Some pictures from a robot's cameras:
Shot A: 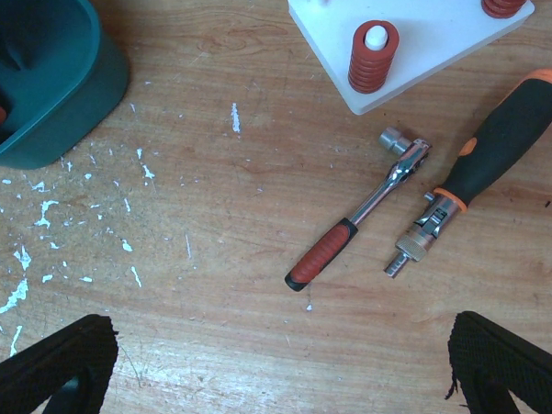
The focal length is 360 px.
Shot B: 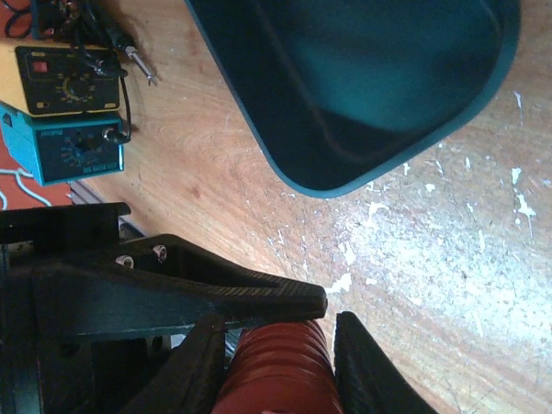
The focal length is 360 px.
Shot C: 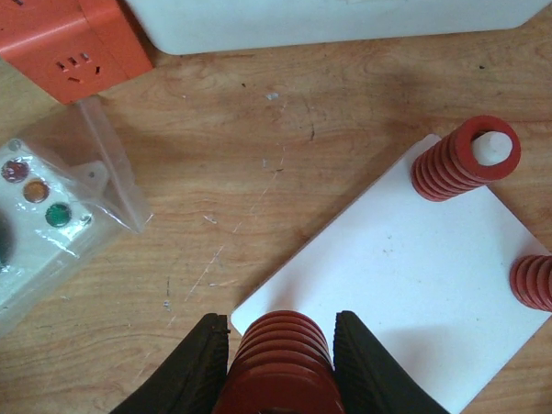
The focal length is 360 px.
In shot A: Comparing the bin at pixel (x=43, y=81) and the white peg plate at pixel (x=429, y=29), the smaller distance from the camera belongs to the white peg plate.
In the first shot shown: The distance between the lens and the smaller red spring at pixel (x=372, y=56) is nine inches.
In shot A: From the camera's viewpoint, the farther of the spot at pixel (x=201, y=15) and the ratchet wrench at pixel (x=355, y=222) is the spot at pixel (x=201, y=15).
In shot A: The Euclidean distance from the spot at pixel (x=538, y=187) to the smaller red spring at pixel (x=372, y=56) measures seven inches.
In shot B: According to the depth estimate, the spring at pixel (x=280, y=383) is three inches from the camera.
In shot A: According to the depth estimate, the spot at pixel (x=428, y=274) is eleven inches from the camera.
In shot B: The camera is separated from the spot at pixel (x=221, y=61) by ten inches.
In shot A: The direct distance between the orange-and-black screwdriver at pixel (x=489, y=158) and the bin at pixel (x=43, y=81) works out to fifteen inches.
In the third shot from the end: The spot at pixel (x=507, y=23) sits eleven inches from the camera.
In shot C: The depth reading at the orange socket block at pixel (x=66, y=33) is seven inches.
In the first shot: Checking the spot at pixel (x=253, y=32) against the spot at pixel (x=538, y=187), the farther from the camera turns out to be the spot at pixel (x=253, y=32).
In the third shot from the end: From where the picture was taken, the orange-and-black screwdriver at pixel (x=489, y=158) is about ten inches away.
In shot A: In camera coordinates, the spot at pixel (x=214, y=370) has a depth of eleven inches.
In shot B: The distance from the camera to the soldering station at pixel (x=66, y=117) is eighteen inches.
